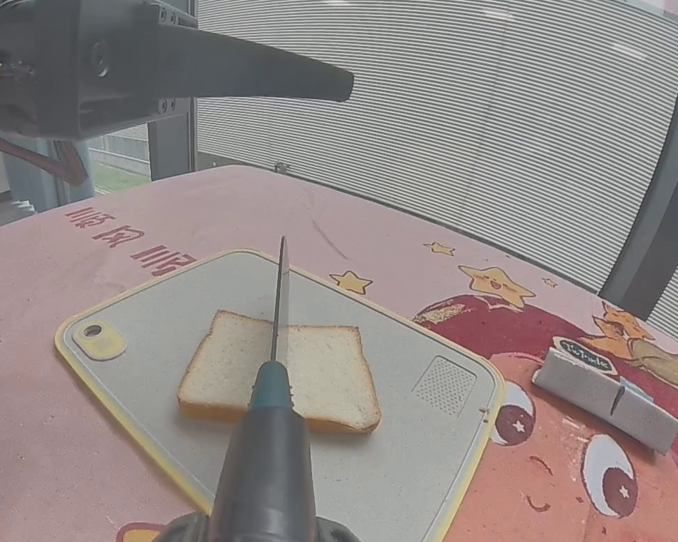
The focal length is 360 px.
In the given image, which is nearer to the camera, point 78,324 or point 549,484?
point 549,484

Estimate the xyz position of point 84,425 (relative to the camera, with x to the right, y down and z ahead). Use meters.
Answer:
(-0.131, 0.078, 0.146)

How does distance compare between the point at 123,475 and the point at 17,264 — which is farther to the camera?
the point at 17,264

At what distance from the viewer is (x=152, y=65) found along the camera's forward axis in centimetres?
11.0

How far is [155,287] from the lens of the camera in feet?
0.85

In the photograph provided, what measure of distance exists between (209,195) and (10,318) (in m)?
0.32

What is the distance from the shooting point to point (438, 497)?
0.15m

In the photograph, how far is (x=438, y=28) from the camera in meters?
0.80

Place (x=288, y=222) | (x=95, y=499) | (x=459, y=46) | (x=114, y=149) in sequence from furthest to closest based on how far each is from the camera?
(x=114, y=149) > (x=459, y=46) > (x=288, y=222) > (x=95, y=499)

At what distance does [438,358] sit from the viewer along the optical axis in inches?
9.84

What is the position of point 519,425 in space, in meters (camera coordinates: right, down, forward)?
(0.118, 0.093, 0.211)

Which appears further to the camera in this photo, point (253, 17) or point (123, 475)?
point (253, 17)

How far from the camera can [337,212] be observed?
49.2cm

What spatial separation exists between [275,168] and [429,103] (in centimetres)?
53.8

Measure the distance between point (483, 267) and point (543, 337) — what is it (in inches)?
4.95

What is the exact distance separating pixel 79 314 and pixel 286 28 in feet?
3.56

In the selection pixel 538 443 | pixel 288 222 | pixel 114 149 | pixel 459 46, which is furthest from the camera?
pixel 114 149

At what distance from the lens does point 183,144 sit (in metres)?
1.31

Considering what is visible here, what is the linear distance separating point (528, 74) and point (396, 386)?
32.41 inches

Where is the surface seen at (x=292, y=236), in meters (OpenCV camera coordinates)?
(-0.049, -0.038, 0.396)

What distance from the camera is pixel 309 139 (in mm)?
1091

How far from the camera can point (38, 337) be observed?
19.2 centimetres

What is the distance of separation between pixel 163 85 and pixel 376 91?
93.0 centimetres
